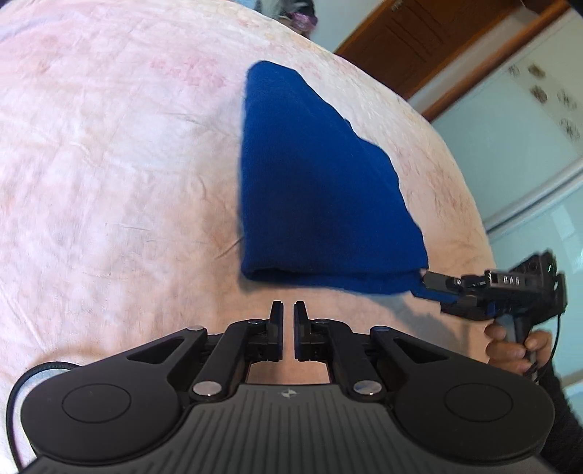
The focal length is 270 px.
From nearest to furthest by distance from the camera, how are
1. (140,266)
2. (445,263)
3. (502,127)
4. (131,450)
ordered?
(131,450)
(140,266)
(445,263)
(502,127)

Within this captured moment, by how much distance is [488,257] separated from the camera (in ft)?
1.969

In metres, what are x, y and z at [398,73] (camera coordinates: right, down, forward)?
(1.015, -1.566, 2.027)

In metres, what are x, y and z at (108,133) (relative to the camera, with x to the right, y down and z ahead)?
(-0.151, -0.092, 0.181)

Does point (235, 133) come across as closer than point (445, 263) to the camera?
Yes

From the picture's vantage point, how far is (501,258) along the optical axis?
86.5cm

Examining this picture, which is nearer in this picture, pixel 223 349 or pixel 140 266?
pixel 223 349

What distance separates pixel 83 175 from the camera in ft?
0.517

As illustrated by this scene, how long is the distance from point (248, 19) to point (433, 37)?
7.335 feet

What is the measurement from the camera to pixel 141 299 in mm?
154

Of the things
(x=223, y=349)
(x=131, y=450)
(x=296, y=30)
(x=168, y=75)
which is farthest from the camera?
(x=296, y=30)

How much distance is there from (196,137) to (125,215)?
0.104m

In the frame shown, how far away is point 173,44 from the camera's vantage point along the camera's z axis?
0.272 meters

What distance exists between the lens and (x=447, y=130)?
4.006ft

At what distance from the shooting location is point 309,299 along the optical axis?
0.224 metres

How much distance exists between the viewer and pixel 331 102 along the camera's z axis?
1.385 feet

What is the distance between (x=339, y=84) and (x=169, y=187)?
45.8 cm

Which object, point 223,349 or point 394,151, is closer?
point 223,349

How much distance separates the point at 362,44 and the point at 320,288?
2423mm

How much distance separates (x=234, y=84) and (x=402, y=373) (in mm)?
345

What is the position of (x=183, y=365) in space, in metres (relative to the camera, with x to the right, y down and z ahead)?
(-0.032, 0.037, 0.073)

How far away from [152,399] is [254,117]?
25.8 cm

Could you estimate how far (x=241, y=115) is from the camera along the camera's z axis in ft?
0.908
